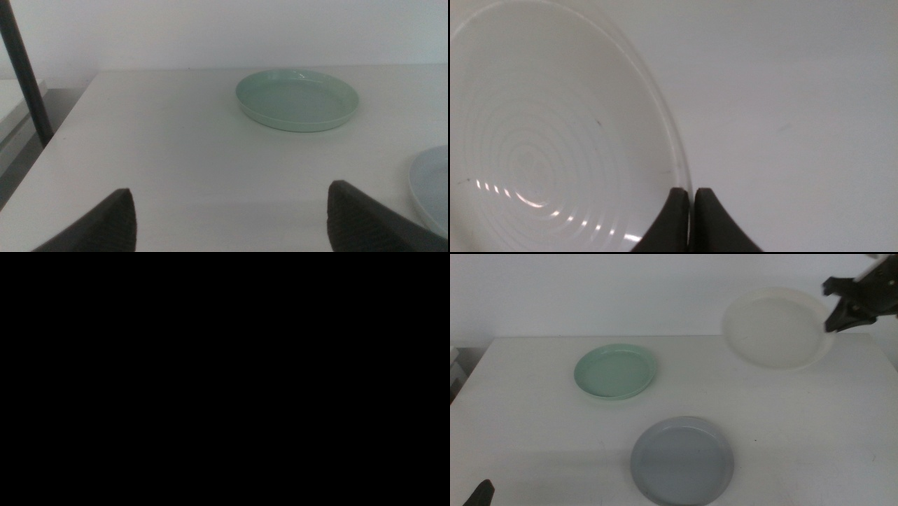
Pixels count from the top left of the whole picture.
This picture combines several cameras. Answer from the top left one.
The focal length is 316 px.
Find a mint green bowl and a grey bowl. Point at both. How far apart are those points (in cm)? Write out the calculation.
Mint green bowl: pixel (297, 99), depth ≈ 51.3 cm
Grey bowl: pixel (431, 185), depth ≈ 33.7 cm
Gap in the image plane ≈ 14.8 cm
Depth gap = 51.3 - 33.7 = 17.6 cm
Total distance = √(gap in the image plane² + depth gap²) = √(14.8² + 17.6²) = 23.0 cm
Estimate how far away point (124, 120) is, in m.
0.468
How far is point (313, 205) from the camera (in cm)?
32.0
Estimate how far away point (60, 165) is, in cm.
38.1
